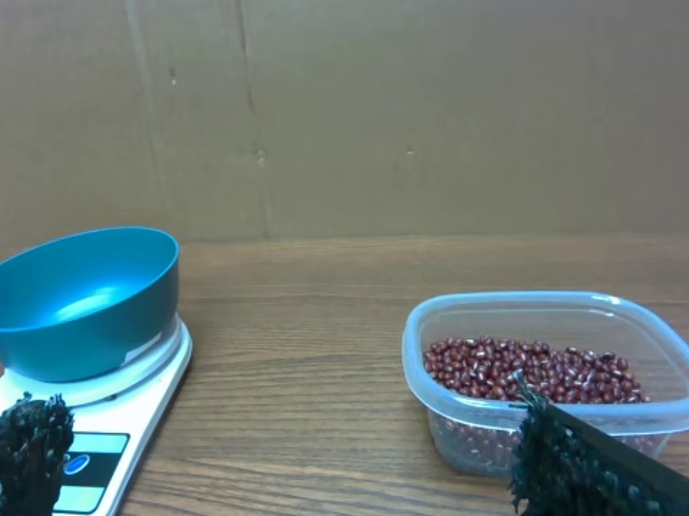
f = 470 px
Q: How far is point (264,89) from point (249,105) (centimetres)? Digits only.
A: 2.8
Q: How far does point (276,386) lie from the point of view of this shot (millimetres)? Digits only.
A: 374
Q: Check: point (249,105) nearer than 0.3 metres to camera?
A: no
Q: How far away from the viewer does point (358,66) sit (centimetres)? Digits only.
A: 54.5
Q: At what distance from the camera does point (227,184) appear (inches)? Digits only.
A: 24.3
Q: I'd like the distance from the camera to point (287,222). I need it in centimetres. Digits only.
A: 63.4
